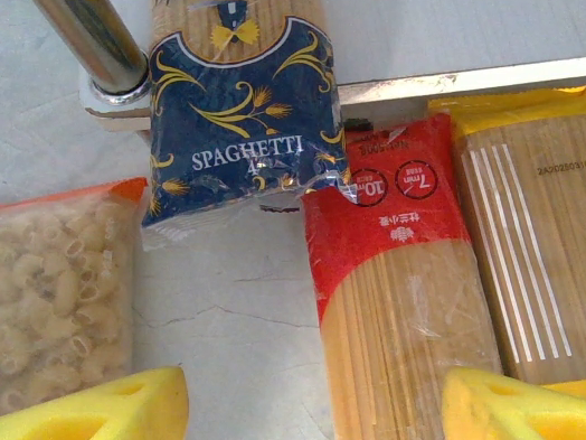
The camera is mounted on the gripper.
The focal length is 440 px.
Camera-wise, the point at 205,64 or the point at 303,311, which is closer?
the point at 205,64

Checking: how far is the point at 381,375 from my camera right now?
~7.6 inches

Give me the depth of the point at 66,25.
~6.3 inches

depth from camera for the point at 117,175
~10.2 inches

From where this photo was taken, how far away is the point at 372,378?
~7.6 inches

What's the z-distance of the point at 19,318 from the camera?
~7.4 inches

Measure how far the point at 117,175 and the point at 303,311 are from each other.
~5.3 inches

